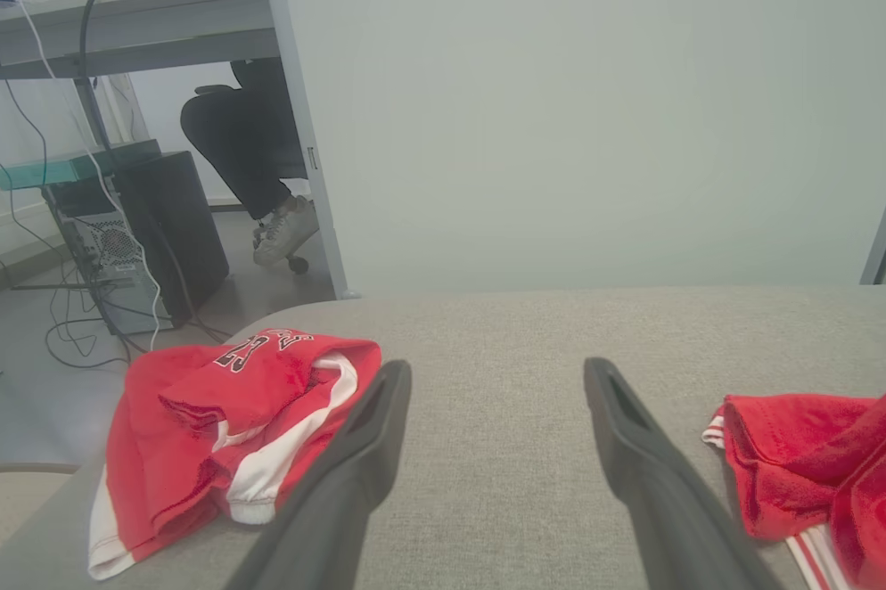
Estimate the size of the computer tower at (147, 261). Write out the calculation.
Physical size ≈ 43.7 cm
Opposite edges: (116, 170), (170, 326)
Size in pixels = sqrt((170 - 116)^2 + (326 - 170)^2) = 165 px
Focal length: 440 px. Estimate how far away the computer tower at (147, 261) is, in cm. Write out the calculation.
Depth = focal length * physical size / size in pixels = 440 * 43.7 / 165 = 116.5 cm
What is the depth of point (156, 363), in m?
0.329
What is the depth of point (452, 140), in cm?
71.5
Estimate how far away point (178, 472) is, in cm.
23.5
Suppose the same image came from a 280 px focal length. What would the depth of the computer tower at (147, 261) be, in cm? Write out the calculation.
Depth = focal length * physical size / size in pixels = 280 * 43.7 / 165 = 74.2 cm
